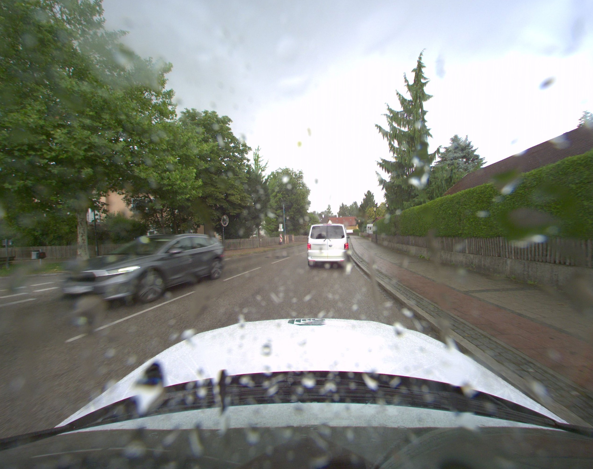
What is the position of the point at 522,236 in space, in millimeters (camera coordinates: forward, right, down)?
(5441, 5579, 50)

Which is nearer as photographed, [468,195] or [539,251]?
[539,251]

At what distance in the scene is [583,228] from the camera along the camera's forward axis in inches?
162

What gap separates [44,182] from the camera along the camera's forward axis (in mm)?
11891

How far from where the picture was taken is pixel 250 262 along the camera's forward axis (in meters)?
12.8

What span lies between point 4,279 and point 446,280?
1632 cm

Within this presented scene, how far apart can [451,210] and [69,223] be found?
2640cm

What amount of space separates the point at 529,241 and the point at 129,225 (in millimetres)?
23242

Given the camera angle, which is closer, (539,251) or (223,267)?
(539,251)

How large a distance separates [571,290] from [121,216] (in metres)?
26.8

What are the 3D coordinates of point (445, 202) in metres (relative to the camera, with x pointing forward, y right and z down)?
(8.66, 5.81, -1.23)

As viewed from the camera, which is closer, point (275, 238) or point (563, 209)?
point (563, 209)

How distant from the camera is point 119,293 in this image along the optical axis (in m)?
5.49

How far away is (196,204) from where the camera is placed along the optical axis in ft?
57.8

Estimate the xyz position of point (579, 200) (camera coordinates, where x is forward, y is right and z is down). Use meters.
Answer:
(4.15, 5.36, -0.63)

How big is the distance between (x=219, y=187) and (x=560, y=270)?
17864 mm

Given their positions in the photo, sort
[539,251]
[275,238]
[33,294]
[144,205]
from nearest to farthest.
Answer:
[539,251], [33,294], [144,205], [275,238]

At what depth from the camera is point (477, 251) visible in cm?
702

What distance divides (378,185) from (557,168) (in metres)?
14.0

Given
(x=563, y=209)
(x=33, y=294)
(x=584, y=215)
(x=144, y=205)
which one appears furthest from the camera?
(x=144, y=205)

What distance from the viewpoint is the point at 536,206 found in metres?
4.99

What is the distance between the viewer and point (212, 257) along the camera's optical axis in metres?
7.81

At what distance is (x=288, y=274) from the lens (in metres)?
8.79
